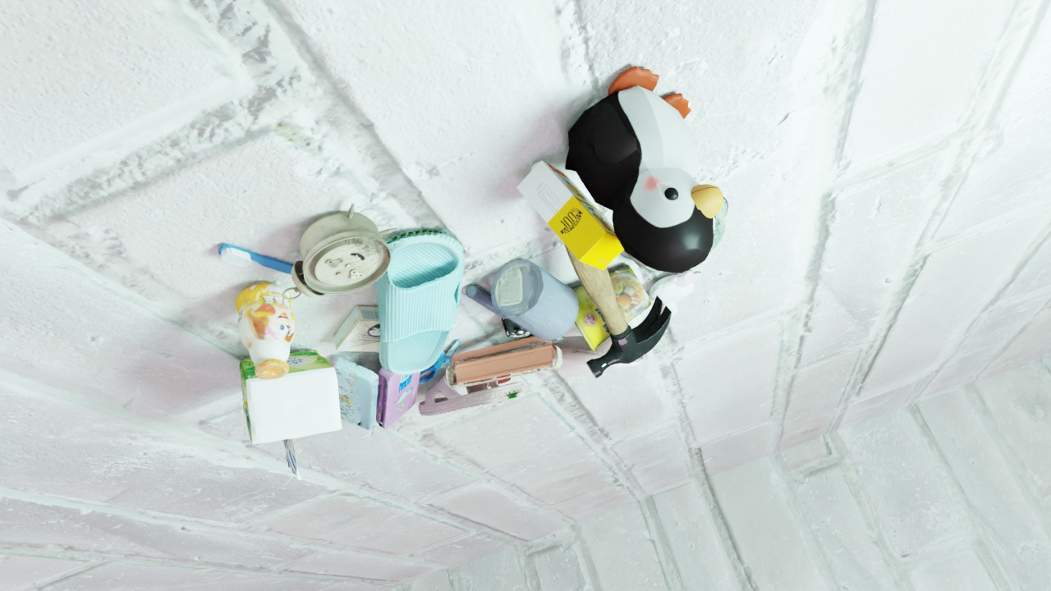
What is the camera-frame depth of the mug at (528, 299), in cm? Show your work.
Edge pixels: (473, 284), (560, 339)
Physical size across the line of sight ≈ 14.0 cm
Apparent size = sqrt((560 - 473)^2 + (339 - 284)^2) = 103 px
Focal length ≈ 750 px
Depth = focal length * physical size / apparent size = 750 * 14.0 / 103 = 101.9 cm
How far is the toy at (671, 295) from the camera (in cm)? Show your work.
Edge pixels: (692, 270), (673, 313)
Physical size across the line of sight ≈ 7.2 cm
Apparent size = sqrt((692 - 673)^2 + (313 - 270)^2) = 47 px
Depth = focal length * physical size / apparent size = 750 * 7.2 / 47 = 114.9 cm
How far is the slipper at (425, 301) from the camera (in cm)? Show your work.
Edge pixels: (428, 228), (407, 375)
Physical size across the line of sight ≈ 18.4 cm
Apparent size = sqrt((428 - 407)^2 + (375 - 228)^2) = 148 px
Depth = focal length * physical size / apparent size = 750 * 18.4 / 148 = 93.2 cm
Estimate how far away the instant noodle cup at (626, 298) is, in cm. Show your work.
Edge pixels: (575, 324), (641, 283)
Physical size across the line of sight ≈ 11.1 cm
Apparent size = sqrt((641 - 575)^2 + (324 - 283)^2) = 78 px
Depth = focal length * physical size / apparent size = 750 * 11.1 / 78 = 106.7 cm
